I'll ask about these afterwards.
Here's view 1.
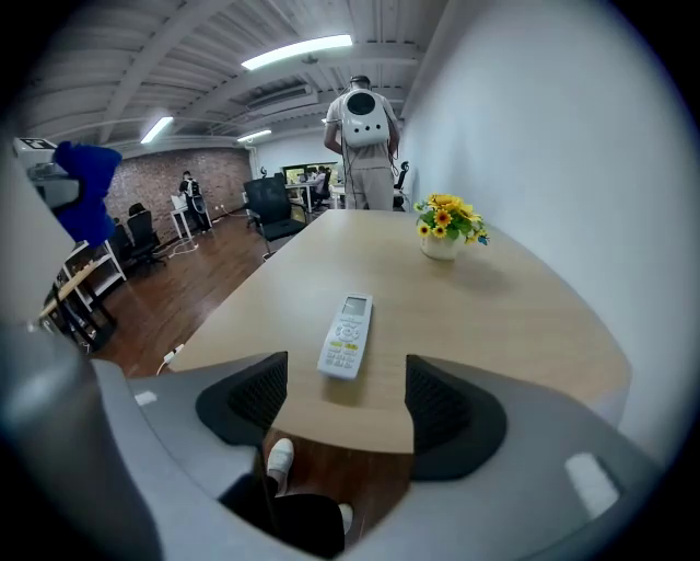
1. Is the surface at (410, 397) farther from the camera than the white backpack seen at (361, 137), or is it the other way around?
the white backpack seen at (361, 137)
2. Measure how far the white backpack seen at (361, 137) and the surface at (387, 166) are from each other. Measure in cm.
25.7 centimetres
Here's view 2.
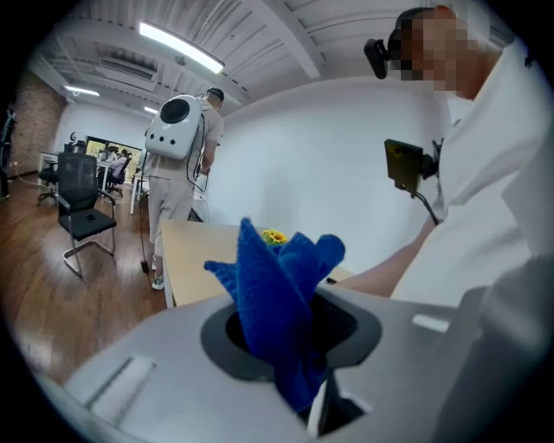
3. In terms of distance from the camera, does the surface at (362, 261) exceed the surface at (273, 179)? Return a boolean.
false
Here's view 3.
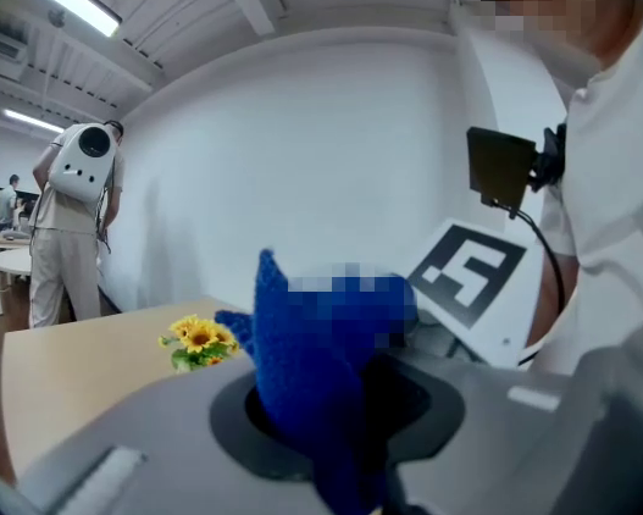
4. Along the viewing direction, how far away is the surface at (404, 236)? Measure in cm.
74.8 centimetres
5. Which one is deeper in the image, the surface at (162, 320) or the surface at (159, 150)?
the surface at (159, 150)
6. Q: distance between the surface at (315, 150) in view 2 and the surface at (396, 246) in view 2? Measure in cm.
102.6 centimetres
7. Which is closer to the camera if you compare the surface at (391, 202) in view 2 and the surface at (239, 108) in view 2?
the surface at (391, 202) in view 2
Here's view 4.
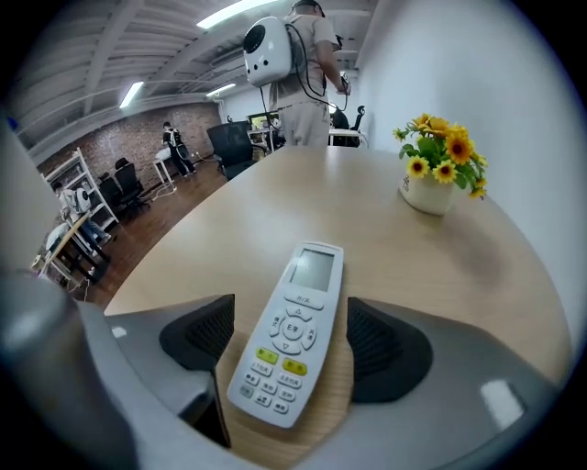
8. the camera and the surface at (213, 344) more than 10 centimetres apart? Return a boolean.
false
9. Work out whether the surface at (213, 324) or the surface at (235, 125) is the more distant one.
the surface at (235, 125)
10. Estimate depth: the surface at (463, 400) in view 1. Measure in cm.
4.2 centimetres
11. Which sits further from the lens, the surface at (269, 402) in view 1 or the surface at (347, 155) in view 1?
the surface at (347, 155) in view 1
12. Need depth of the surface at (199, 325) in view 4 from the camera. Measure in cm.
4.9 centimetres
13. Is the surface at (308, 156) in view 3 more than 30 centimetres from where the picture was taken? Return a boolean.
true
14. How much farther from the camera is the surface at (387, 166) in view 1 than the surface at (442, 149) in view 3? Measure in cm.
28.1 centimetres
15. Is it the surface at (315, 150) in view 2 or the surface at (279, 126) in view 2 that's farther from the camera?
the surface at (279, 126) in view 2
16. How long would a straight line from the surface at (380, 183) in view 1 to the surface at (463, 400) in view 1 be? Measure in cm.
116.8 centimetres
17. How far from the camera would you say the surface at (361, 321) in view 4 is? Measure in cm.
6.3 centimetres
